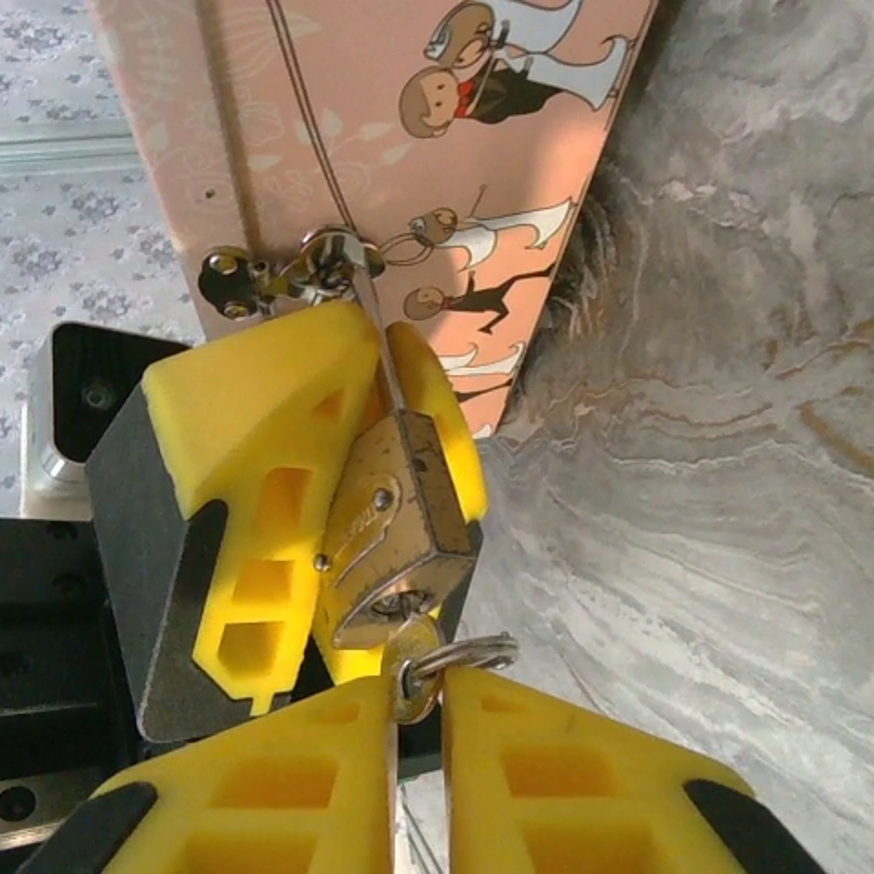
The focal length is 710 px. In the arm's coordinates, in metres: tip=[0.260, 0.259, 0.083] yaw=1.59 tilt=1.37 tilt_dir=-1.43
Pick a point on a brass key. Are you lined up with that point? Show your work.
Brass key: pixel (421, 670)
Where the gripper would land if it went straight down: (863, 620)
Offset right in the image ≈ -0.005 m
Offset up in the image ≈ 0.000 m
Image right, in the arm's axes = (cos(yaw), sin(yaw)) = (cos(1.59), sin(1.59)) = (-0.019, 1.000)
Image up, in the arm's axes = (-sin(yaw), cos(yaw)) = (-1.000, -0.019)
Move = offset right × image right + offset up × image up = -0.005 × (-0.019, 1.000) + 0.000 × (-1.000, -0.019) = (0.000, -0.005) m
New position = tip + move = (0.260, 0.259) + (0.000, -0.005) = (0.260, 0.254) m
Distance to move = √(0.000² + (-0.005)²) = 0.005 m
Lined up (within 0.02 m)? 0.005 < 0.02, so yes
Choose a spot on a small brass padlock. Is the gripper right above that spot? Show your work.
Small brass padlock: pixel (401, 519)
Where the gripper would land if it went straight down: (863, 620)
Offset right in the image ≈ -0.019 m
Offset up in the image ≈ 0.016 m
Image right, in the arm's axes = (cos(yaw), sin(yaw)) = (cos(1.59), sin(1.59)) = (-0.019, 1.000)
Image up, in the arm's axes = (-sin(yaw), cos(yaw)) = (-1.000, -0.019)
Move = offset right × image right + offset up × image up = -0.019 × (-0.019, 1.000) + 0.016 × (-1.000, -0.019) = (-0.016, -0.019) m
New position = tip + move = (0.260, 0.259) + (-0.016, -0.019) = (0.244, 0.240) m
Distance to move = √((-0.016)² + (-0.019)²) = 0.025 m
Lined up (within 0.02 m)? 0.025 ≥ 0.02, so no
